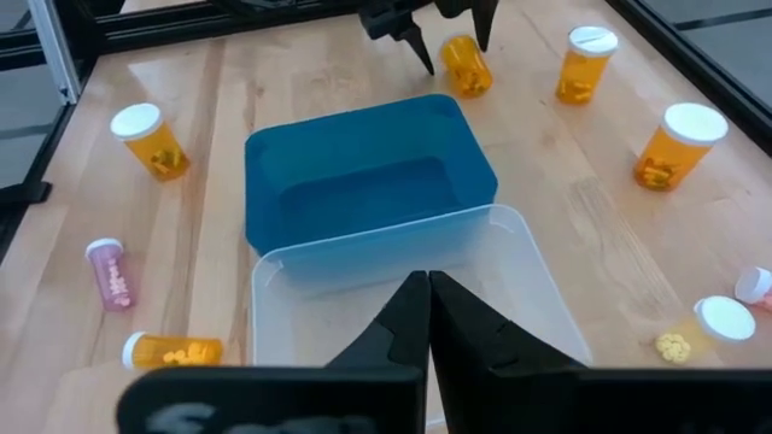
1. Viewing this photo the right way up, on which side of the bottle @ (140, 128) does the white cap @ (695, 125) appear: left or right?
Right.
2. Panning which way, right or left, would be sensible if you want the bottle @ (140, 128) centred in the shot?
Left.
